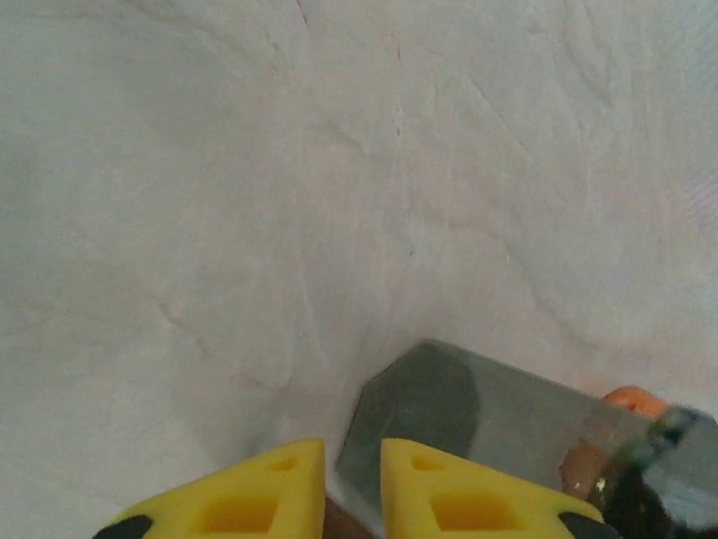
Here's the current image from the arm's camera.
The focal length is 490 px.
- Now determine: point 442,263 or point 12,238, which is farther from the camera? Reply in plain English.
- Point 442,263, by depth.
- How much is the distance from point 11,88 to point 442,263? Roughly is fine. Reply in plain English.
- roughly 16 centimetres
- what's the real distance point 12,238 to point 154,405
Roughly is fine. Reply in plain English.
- About 6 centimetres, straight-line.
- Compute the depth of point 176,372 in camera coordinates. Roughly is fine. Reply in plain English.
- Estimated at 15 centimetres.
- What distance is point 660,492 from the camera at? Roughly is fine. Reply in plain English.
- 12 centimetres from the camera.
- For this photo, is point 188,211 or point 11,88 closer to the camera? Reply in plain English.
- Point 11,88 is closer to the camera.
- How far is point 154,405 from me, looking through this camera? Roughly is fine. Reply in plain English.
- Around 14 centimetres.
